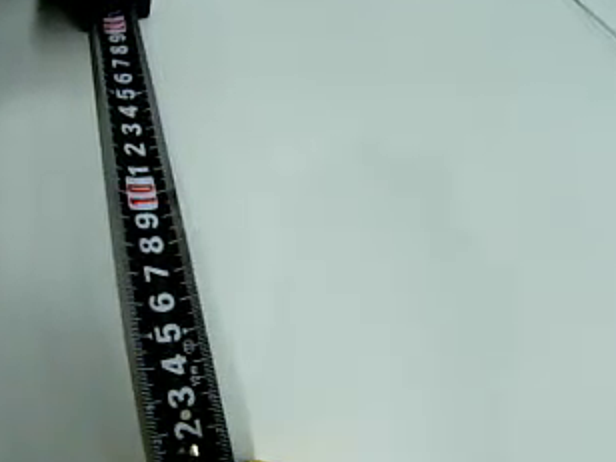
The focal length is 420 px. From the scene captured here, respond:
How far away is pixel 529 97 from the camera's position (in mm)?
217

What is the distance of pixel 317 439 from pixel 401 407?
0.032m

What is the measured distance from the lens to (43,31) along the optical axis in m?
0.176

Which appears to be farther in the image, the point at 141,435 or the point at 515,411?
the point at 515,411

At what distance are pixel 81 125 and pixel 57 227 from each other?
4.8cm

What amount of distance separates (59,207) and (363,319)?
12.0 cm

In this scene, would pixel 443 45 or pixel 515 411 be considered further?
pixel 443 45

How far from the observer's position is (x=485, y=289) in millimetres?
162

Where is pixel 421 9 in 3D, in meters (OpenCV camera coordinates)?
(0.075, -0.132, 0.227)

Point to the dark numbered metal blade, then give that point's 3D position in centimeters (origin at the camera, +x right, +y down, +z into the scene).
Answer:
(157, 275), at (-4.4, 1.3, 11.8)

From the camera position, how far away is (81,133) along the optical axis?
0.505ft

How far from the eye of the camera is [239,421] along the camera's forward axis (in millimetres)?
124

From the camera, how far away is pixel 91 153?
15.1 cm

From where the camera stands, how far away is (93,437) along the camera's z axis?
4.40 inches

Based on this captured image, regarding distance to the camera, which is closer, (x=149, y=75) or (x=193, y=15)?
(x=149, y=75)

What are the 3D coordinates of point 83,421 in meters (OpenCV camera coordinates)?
(-0.070, 0.062, 0.113)

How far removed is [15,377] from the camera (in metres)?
0.112

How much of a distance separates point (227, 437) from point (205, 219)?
76mm
